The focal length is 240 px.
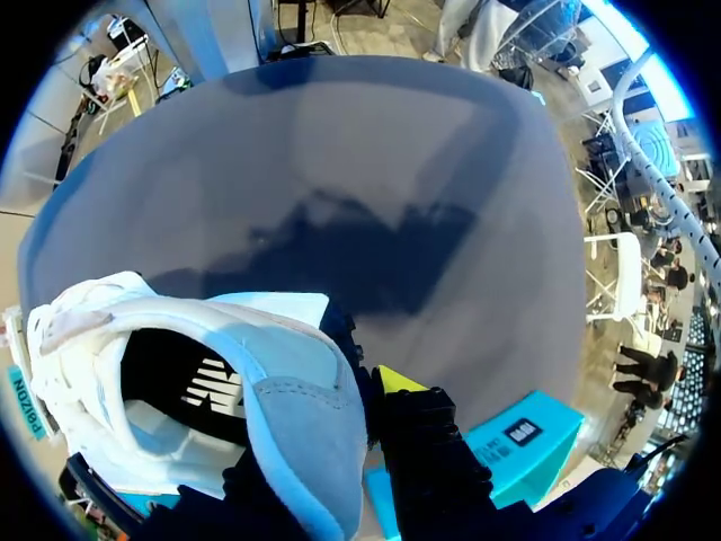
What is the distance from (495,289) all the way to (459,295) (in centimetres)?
6.8

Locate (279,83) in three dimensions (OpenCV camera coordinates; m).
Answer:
(-0.109, -0.267, 0.238)

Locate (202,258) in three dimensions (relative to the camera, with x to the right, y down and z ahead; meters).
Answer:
(-0.184, -0.020, 0.236)

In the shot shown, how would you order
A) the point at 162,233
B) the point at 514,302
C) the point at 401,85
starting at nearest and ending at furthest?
the point at 162,233 → the point at 401,85 → the point at 514,302

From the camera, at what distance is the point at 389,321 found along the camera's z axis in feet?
0.915

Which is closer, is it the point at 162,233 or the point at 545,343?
the point at 162,233

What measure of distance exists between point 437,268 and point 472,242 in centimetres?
6.7

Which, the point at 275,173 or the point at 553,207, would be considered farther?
the point at 553,207

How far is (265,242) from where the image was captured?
25.0 cm

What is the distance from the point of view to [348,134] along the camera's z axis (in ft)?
0.853

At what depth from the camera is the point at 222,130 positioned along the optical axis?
23.0 centimetres

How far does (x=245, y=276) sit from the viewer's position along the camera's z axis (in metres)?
0.247

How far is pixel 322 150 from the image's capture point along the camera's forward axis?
0.256 metres

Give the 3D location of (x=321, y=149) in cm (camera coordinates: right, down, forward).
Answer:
(-4.4, -15.2, 25.6)

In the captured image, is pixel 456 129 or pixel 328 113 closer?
pixel 328 113

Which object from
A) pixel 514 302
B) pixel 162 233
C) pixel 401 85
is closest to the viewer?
pixel 162 233

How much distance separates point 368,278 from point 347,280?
0.025m

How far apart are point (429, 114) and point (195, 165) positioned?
32.9cm

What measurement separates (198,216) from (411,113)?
31.2 cm

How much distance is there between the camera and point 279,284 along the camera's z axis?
0.836 ft

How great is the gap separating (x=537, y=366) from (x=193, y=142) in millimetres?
679

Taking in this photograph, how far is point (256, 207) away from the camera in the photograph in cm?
24.6

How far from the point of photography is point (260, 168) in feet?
0.801
